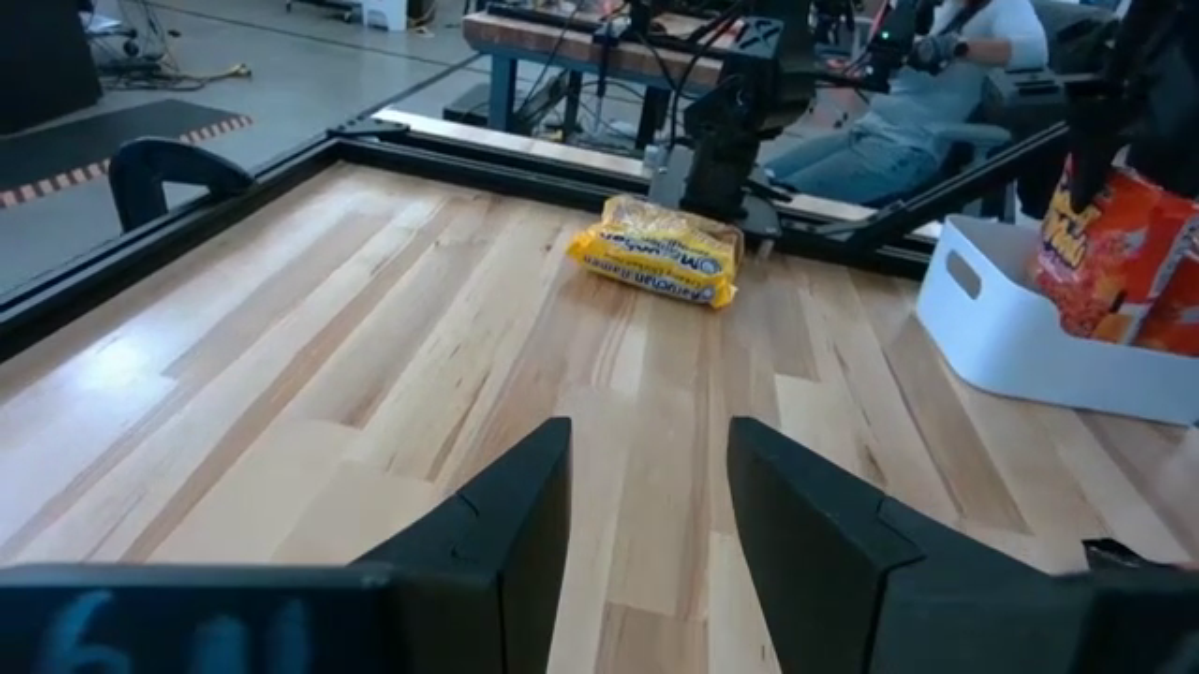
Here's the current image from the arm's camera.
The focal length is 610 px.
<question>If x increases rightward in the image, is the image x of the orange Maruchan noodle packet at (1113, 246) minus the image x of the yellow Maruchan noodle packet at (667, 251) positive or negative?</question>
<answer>Positive</answer>
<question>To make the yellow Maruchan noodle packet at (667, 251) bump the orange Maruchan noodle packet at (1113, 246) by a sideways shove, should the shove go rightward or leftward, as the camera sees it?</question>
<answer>Rightward</answer>
